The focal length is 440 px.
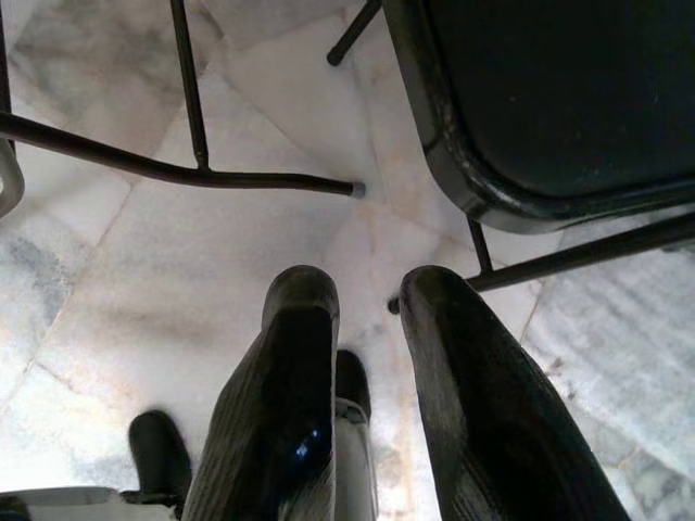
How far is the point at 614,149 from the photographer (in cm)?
25.4

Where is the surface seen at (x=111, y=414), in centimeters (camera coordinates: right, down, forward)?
(-34.6, 23.0, 63.5)

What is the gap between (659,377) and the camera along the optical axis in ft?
2.091

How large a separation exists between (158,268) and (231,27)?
15.84 inches

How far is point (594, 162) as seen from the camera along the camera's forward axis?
253 mm

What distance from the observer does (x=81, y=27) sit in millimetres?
710

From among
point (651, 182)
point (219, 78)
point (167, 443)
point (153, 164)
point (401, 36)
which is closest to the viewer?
point (651, 182)

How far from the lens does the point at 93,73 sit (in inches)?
27.54

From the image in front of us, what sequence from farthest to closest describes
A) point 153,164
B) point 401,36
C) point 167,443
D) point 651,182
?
point 167,443
point 153,164
point 401,36
point 651,182

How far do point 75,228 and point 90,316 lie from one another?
0.456ft

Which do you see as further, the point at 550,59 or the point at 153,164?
the point at 153,164

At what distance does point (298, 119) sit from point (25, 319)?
51.4cm

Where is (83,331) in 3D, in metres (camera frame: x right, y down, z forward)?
(-0.398, 0.113, 0.652)

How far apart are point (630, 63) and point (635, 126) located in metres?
0.040

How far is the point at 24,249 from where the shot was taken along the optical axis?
67.3 cm

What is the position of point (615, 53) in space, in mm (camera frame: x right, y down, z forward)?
(160, -122, 262)

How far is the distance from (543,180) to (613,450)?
0.562 meters

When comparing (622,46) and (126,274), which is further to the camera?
(126,274)

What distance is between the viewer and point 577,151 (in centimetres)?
25.3

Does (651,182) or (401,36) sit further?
(401,36)

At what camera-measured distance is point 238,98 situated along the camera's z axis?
27.20 inches

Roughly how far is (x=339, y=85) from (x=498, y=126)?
19.07 inches

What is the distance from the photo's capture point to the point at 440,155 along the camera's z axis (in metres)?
0.265
